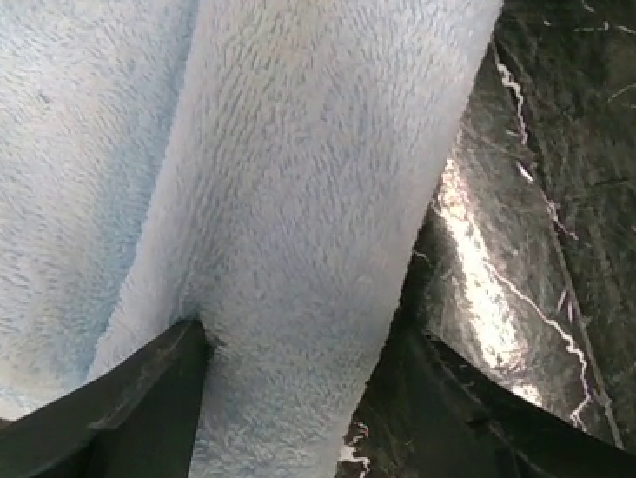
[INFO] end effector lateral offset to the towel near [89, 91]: left by 4.5 centimeters
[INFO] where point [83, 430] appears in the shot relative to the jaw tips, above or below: below
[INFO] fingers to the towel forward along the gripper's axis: 3.7 centimeters
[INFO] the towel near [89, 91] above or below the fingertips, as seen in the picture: above
